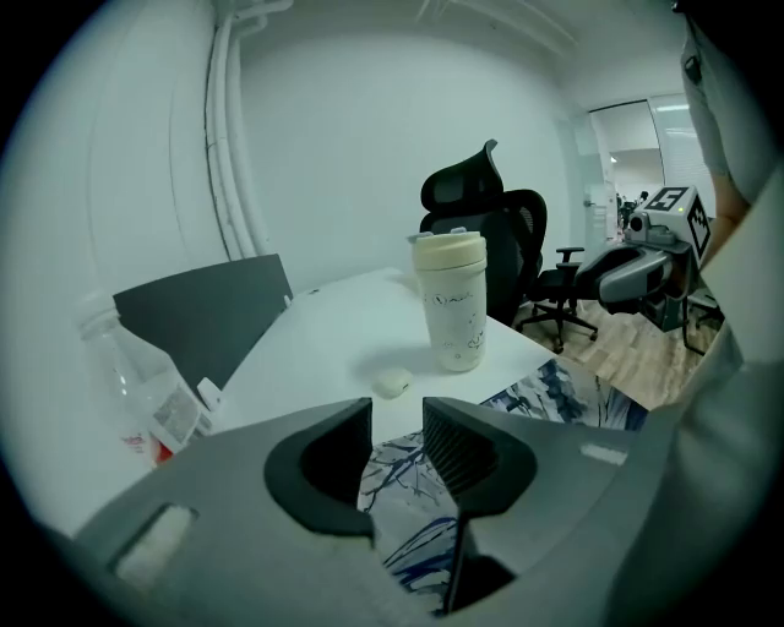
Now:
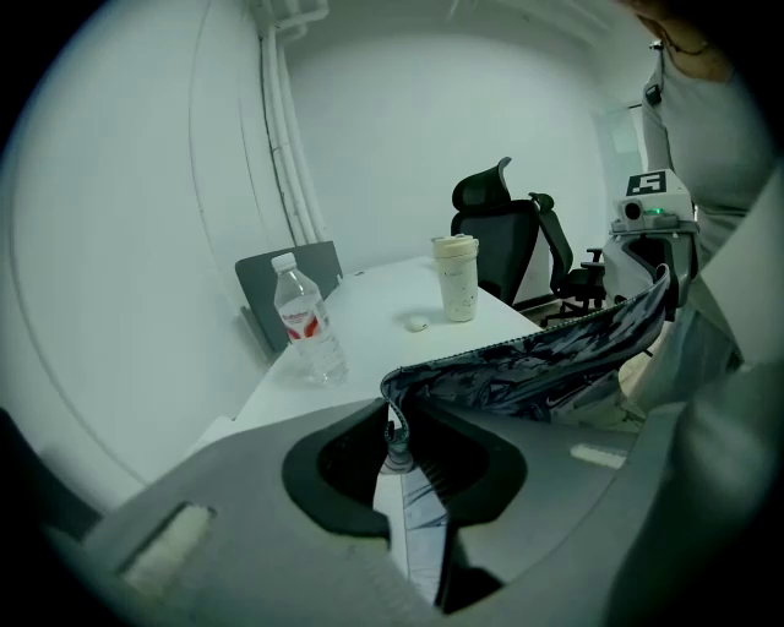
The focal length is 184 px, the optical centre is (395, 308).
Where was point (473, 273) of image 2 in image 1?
[482, 295]
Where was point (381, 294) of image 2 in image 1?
[337, 322]
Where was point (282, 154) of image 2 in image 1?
[217, 151]
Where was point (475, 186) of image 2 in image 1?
[450, 180]
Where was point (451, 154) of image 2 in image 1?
[414, 154]
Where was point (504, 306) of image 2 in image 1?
[513, 335]
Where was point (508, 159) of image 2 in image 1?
[494, 142]
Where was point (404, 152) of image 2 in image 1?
[363, 151]
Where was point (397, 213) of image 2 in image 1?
[355, 219]
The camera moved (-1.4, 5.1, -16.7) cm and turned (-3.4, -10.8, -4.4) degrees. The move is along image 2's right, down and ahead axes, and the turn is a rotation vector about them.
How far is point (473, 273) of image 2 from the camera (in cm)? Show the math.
Same point in image 1: (482, 295)
Lens distortion: small
Without the rotation = (482, 295) rotated by (3.4, 10.8, 4.4) degrees = (531, 291)
Disparity in x = 531 - 473 = 58 px
Pixels from centre = 531 - 395 = 136 px
Depth = (focal length × move right - pixels from centre × move ahead) / disparity = (184 × (-1.4) - 136 × (-16.7)) / 58 = (-257.6 - (-2271.2)) / 58 = 2013.6 / 58 = 34.7 cm
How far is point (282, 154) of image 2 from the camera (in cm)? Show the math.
Same point in image 1: (217, 151)
Lens distortion: too large to triangulate
Estimated depth ≈ 66.5 cm
